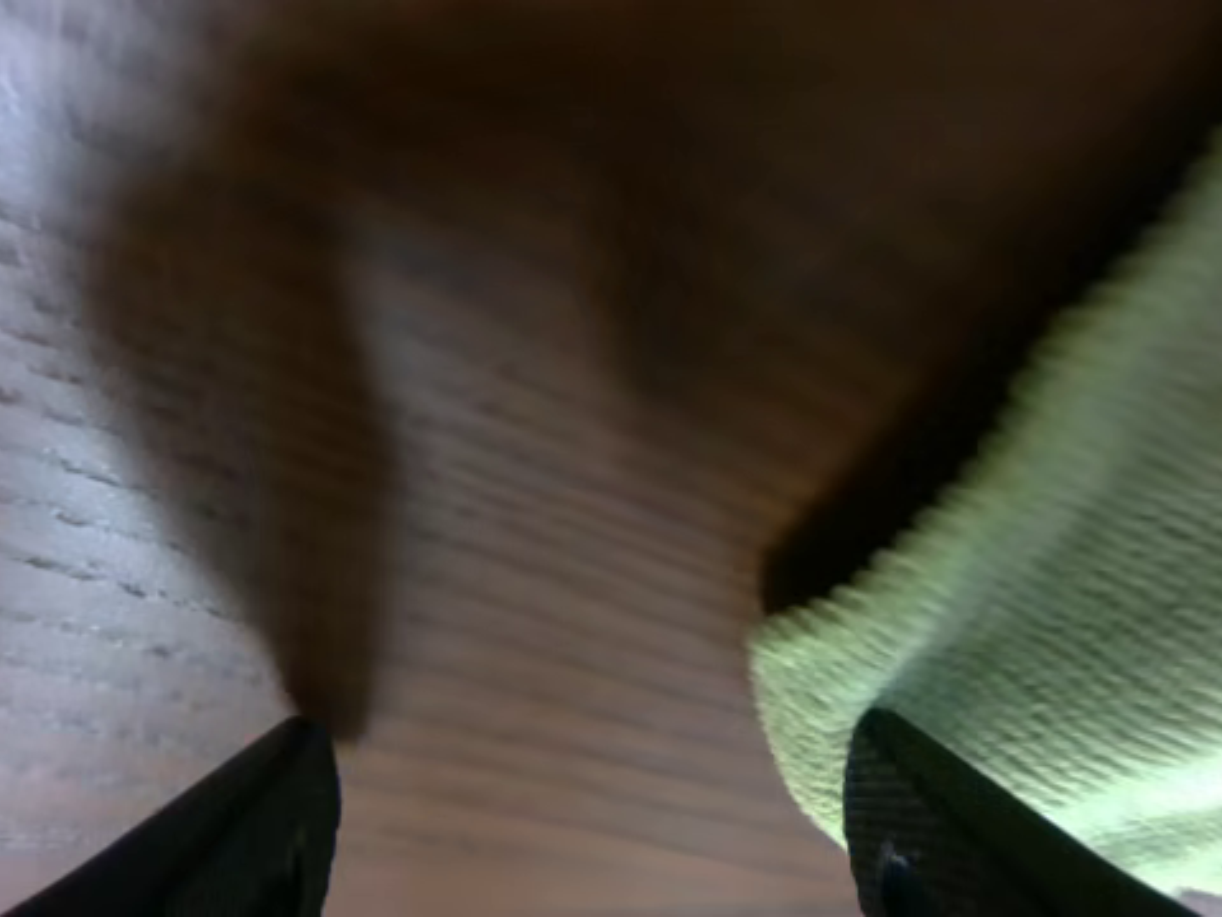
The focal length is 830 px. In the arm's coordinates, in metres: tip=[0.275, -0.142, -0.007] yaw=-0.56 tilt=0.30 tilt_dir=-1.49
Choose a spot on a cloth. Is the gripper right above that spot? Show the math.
Cloth: pixel (1111, 622)
Where the gripper would land: (557, 696)
Offset right in the image ≈ 0.067 m
Offset up in the image ≈ 0.009 m
Image right, in the arm's axes = (cos(yaw), sin(yaw)) = (cos(-0.56), sin(-0.56)) = (0.847, -0.531)
Image up, in the arm's axes = (-sin(yaw), cos(yaw)) = (0.531, 0.847)
Move = offset right * image right + offset up * image up = 0.067 * (0.847, -0.531) + 0.009 * (0.531, 0.847) = (0.062, -0.028) m
New position = tip + move = (0.275, -0.142) + (0.062, -0.028) = (0.337, -0.170) m
Distance to move = sqrt(0.062^2 + (-0.028)^2) = 0.068 m
Lined up (within 0.02 m)? 0.068 >= 0.02, so no
